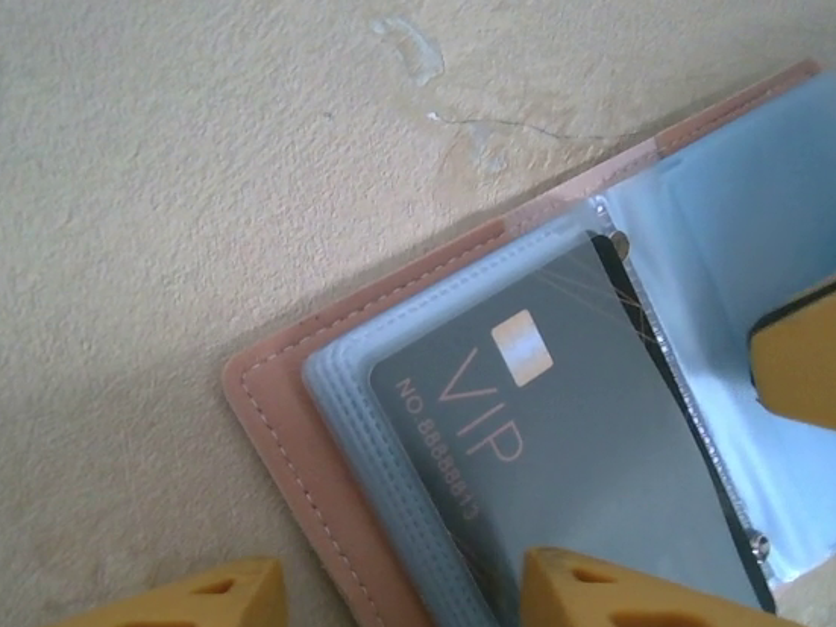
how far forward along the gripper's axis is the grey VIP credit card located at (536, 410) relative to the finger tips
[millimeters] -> 16
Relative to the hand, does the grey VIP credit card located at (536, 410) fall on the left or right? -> right
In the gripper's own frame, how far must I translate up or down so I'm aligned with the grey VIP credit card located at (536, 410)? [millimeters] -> up: 21
